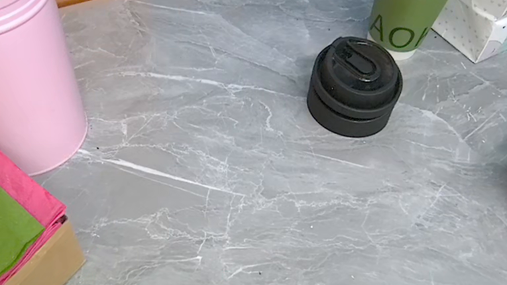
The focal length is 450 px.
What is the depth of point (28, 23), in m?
0.313
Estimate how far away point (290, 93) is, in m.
0.486
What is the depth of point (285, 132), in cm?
45.1
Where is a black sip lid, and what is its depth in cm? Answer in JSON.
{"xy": [354, 85], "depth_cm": 42.8}
